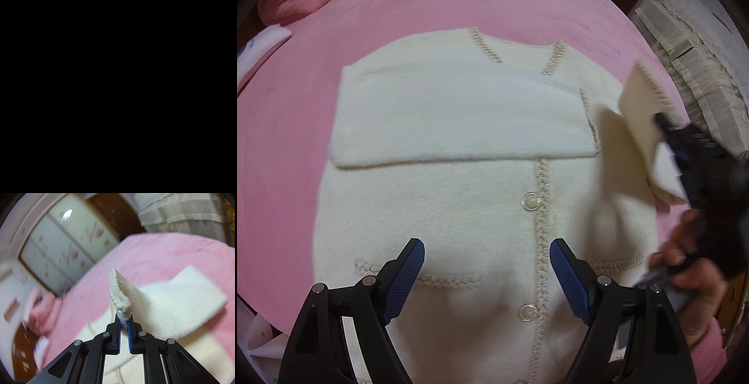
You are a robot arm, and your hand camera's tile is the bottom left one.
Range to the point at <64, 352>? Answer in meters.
0.051 meters

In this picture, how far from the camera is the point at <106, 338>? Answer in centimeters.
7.2 centimeters

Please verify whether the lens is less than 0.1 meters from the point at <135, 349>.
yes

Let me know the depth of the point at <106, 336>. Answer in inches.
2.9 inches

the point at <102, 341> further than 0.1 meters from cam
no

